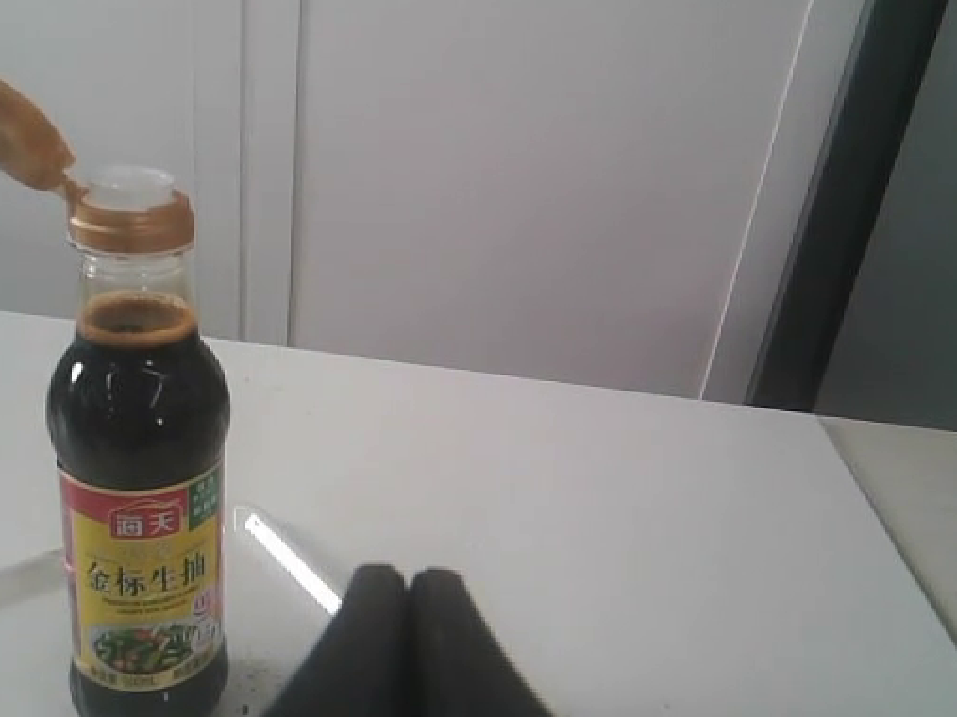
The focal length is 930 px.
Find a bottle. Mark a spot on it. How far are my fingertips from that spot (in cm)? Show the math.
Where the fingertips would meet: pixel (403, 636), depth ~ 12.0 cm
Bottle: pixel (138, 393), depth ~ 32.6 cm
Forward = object depth - fingertip depth = 32.6 - 12.0 = 20.6 cm
Right of the fingertips ~ -9.4 cm
Down from the fingertips ~ -3.0 cm
Straight-line distance = sqrt(forward**2 + right**2 + down**2) = sqrt(20.6**2 + (-9.4)**2 + (-3.0)**2) = 22.8 cm
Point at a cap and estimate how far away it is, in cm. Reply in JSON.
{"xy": [131, 212], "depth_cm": 30.7}
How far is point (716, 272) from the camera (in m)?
1.04
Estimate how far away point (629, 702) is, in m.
0.45
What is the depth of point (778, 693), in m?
0.46
